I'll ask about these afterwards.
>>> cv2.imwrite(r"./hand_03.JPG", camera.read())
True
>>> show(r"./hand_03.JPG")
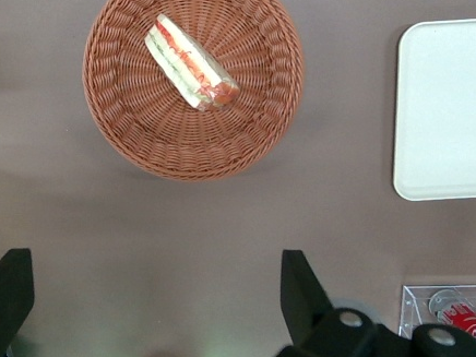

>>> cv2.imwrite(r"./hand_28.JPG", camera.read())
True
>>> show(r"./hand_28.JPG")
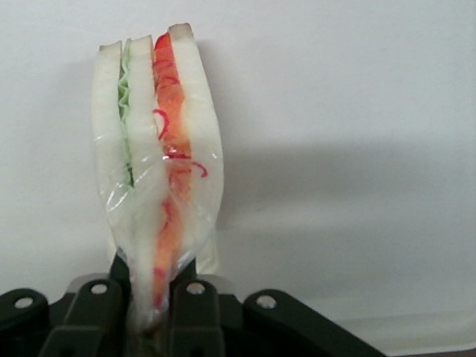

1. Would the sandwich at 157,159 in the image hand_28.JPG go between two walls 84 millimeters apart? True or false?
True.
